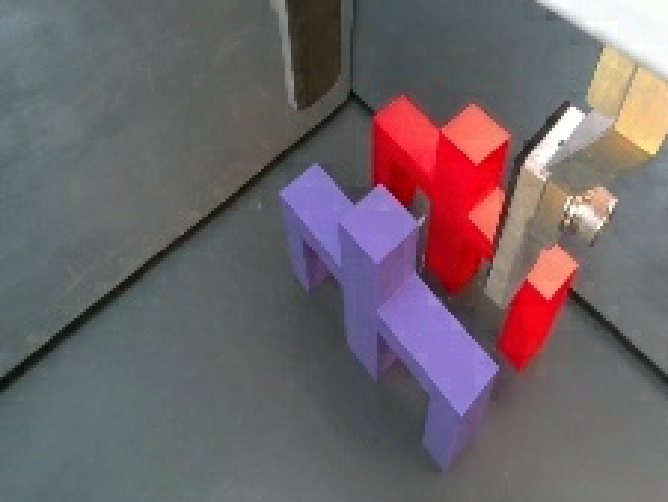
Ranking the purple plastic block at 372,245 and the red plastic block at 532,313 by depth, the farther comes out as the red plastic block.
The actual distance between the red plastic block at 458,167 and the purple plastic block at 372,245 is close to eight centimetres.
